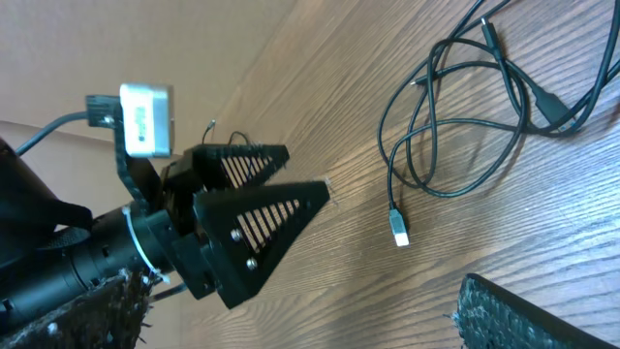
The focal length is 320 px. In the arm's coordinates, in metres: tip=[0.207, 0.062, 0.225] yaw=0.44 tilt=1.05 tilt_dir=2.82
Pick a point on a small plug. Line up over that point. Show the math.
Small plug: at (397, 222)
Where the gripper would land: (553, 260)
Error right in the picture ≈ -0.133 m
Error up in the picture ≈ 0.034 m
Picture right, in the arm's axes = (cos(yaw), sin(yaw)) = (cos(0.44), sin(0.44)) = (0.905, 0.426)
Picture up, in the arm's axes = (-sin(yaw), cos(yaw)) = (-0.426, 0.905)
Move = error right * picture right + error up * picture up = -0.133 * (0.905, 0.426) + 0.034 * (-0.426, 0.905) = (-0.135, -0.026) m
Goal = tip + move = (0.207, 0.062) + (-0.135, -0.026) = (0.072, 0.036) m
Distance to move = sqrt((-0.135)^2 + (-0.026)^2) = 0.137 m
Lined up before the move (within 0.02 m)? 0.137 >= 0.02, so no
